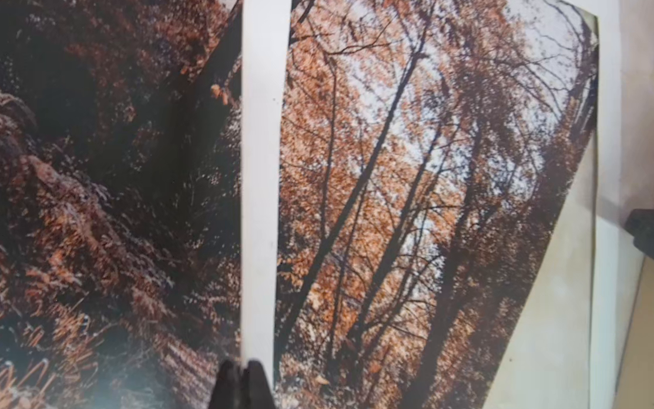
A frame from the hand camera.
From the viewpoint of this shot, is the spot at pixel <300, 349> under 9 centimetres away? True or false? false
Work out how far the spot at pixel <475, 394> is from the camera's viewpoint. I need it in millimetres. approx. 251 millimetres
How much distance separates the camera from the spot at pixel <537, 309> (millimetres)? approx. 278 millimetres
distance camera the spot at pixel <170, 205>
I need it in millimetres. approx. 156 millimetres
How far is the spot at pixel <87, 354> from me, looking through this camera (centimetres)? approx. 14.2 centimetres
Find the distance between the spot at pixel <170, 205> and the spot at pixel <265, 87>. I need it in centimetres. approx. 6.6 centimetres
